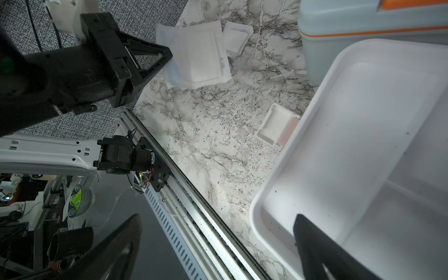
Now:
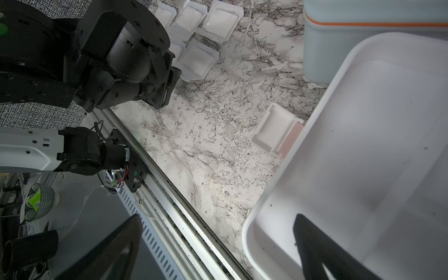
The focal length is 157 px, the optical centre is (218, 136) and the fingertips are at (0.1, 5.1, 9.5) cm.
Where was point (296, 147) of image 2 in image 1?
[293, 137]
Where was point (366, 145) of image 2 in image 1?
[356, 133]
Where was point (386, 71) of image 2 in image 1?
[371, 71]
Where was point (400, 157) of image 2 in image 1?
[384, 141]
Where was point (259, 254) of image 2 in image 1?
[266, 235]
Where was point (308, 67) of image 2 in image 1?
[310, 72]
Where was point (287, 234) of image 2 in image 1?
[290, 216]
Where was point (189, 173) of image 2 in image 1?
[206, 173]
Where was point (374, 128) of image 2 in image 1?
[362, 118]
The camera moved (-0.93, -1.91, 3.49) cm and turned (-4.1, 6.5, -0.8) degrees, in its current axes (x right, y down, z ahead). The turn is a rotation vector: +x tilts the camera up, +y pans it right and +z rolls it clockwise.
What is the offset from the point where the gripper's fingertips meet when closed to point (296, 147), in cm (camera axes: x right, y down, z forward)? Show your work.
Same point in image 1: (293, 137)
Lens distortion: small
Corrected for the turn = (293, 137) rotated by (4.1, -6.5, 0.8) degrees = (272, 127)
Parallax in x = 272 - 296 = -24 px
Pixels from centre = 272 - 218 = 54 px
Depth = (focal length · move right - pixels from centre · move ahead) / parallax = (157 · (-0.93) - 54 · 3.49) / (-24) = (-146.01 - 188.46) / (-24) = -334.47 / (-24) = 13.9 cm
Right of the camera = (x - centre x) · depth / focal length = (296 - 218) · 13.9 / 157 = 6.9 cm
Down from the camera = (y - centre y) · depth / focal length = (147 - 136) · 13.9 / 157 = 1.0 cm
From the fingertips = (right, down, depth) - fingertips = (6.9, 1.0, 13.9) - (0.1, 5.1, 9.5) = (6.8, -4.1, 4.4) cm
Between the fingers? no
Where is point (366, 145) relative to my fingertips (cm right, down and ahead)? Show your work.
Same point in image 1: (356, 133)
Lens distortion: small
Corrected for the turn = (356, 133) rotated by (4.1, -6.5, 0.8) degrees = (328, 124)
Parallax in x = 328 - 366 = -38 px
Pixels from centre = 328 - 218 = 110 px
Depth = (focal length · move right - pixels from centre · move ahead) / parallax = (157 · (-0.93) - 110 · 3.49) / (-38) = (-146.01 - 383.9) / (-38) = -529.91 / (-38) = 13.9 cm
Right of the camera = (x - centre x) · depth / focal length = (366 - 218) · 13.9 / 157 = 13.1 cm
Down from the camera = (y - centre y) · depth / focal length = (145 - 136) · 13.9 / 157 = 0.8 cm
From the fingertips = (right, down, depth) - fingertips = (13.1, 0.8, 13.9) - (0.1, 5.1, 9.5) = (13.0, -4.3, 4.4) cm
Between the fingers? no
